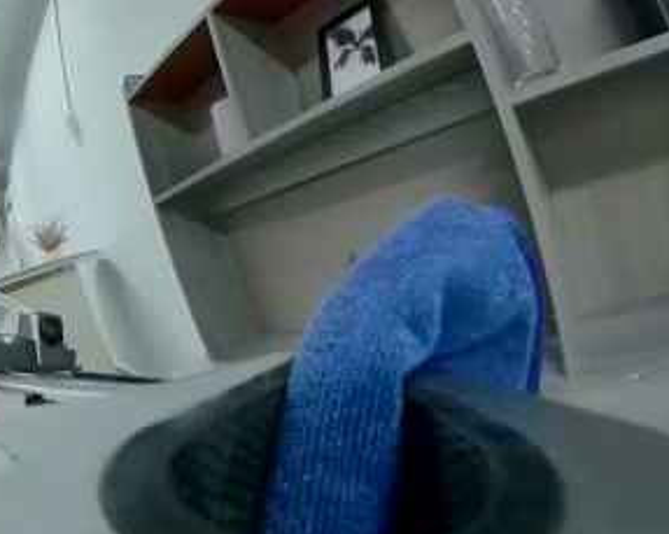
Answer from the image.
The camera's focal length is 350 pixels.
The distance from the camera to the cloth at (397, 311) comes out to eighty-seven millimetres.
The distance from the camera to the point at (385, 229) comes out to five hundred twenty-nine millimetres.
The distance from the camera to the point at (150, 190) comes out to six hundred twenty-seven millimetres.
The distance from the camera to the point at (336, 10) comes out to four hundred twenty-three millimetres.
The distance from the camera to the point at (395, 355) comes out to eighty-four millimetres.
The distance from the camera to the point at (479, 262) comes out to one hundred millimetres.
